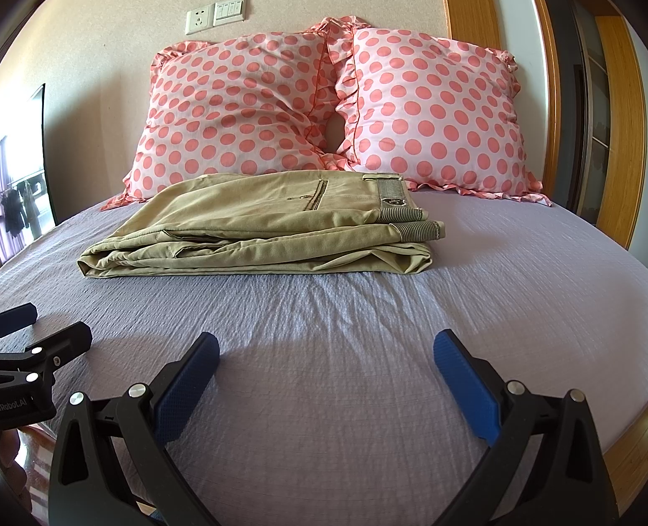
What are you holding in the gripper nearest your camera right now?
Nothing, it's open and empty

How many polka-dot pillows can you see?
Two

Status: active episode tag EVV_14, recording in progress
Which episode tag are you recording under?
EVV_14

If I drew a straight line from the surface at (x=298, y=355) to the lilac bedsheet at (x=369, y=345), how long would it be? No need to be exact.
3 cm.

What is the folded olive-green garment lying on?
The bed

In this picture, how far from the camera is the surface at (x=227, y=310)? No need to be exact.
14 cm.

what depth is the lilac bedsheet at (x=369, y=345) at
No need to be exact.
12 cm.

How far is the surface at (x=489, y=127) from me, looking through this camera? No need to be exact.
35 cm.

